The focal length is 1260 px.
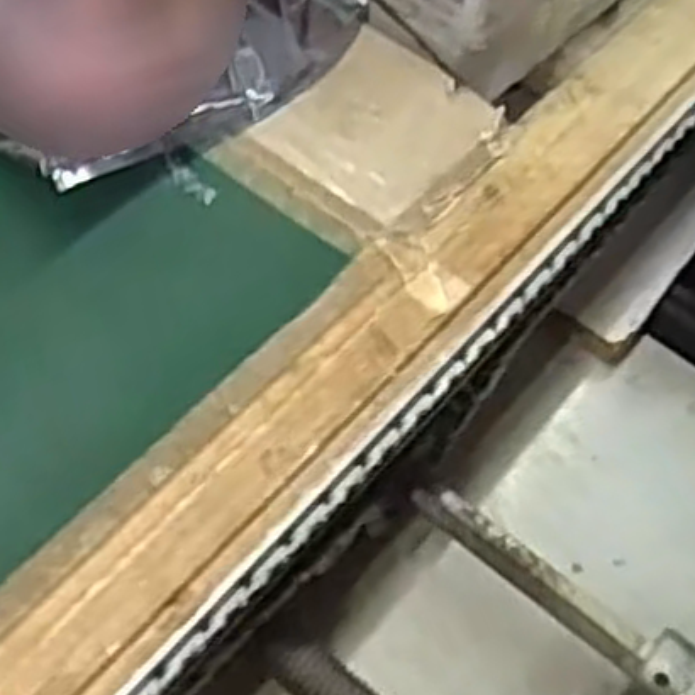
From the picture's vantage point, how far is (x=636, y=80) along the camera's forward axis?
0.53 m

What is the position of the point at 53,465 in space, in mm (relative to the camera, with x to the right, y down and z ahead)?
(-96, 38, 411)

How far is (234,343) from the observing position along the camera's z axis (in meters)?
0.44

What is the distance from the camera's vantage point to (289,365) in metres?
0.43

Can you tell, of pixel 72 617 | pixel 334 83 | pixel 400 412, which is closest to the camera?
pixel 72 617

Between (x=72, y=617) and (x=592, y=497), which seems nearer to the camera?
(x=72, y=617)

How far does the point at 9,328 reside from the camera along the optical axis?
1.443 feet

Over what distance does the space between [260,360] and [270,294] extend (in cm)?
2.9

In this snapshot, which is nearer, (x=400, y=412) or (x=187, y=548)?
(x=187, y=548)

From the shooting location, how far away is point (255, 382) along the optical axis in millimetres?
428

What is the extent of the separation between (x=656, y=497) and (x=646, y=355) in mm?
67

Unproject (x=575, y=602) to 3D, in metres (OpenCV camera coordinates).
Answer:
(0.084, 0.093, 0.487)

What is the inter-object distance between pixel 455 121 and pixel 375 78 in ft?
0.12

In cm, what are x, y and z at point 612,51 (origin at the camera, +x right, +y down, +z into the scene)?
(11.3, -12.6, 53.2)

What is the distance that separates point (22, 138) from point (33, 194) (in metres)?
0.02

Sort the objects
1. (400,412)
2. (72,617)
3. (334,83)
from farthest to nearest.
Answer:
(334,83)
(400,412)
(72,617)

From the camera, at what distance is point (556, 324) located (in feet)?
1.92

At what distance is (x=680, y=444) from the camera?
0.57 meters

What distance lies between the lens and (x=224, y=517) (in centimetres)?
40.3

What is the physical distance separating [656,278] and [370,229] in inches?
7.51

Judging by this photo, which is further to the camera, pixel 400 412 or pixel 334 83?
pixel 334 83

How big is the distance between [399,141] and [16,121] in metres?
0.15

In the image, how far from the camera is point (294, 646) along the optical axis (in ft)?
1.53
